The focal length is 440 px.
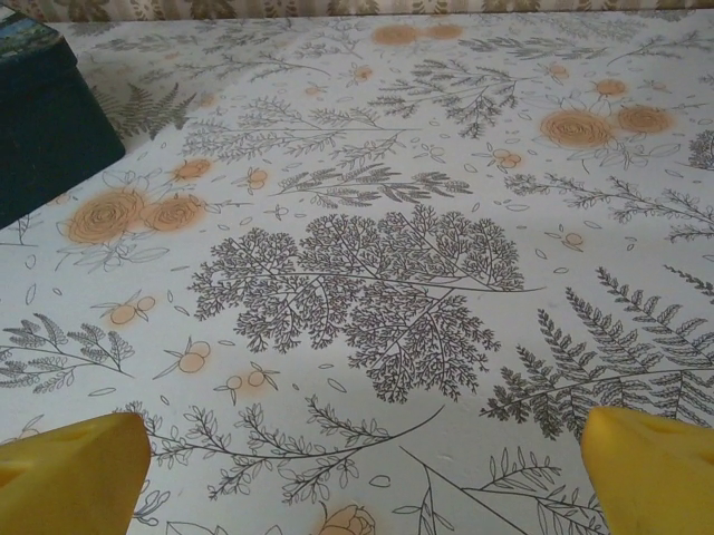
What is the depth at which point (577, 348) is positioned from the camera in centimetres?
17.3

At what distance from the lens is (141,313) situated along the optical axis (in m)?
0.202

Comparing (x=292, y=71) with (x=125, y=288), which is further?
(x=292, y=71)

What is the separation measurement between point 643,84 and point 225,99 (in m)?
0.290

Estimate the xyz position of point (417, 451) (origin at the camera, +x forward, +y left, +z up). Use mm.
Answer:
(153, -20, -65)

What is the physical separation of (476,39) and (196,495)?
36.1 centimetres

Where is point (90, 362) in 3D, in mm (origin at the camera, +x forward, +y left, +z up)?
(188, 117, -42)

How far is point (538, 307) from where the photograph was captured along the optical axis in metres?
0.186

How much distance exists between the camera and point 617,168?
23.7cm

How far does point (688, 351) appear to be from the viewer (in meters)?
0.168

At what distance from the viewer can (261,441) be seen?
0.160 m

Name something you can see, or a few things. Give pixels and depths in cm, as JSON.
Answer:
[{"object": "tin", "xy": [45, 123], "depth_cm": 24.1}]

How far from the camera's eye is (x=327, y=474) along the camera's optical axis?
151mm

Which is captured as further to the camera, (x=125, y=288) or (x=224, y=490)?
(x=125, y=288)

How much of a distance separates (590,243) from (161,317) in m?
0.205

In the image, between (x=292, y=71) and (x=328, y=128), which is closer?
(x=328, y=128)

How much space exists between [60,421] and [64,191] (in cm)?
15.7

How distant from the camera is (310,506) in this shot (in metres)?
0.145
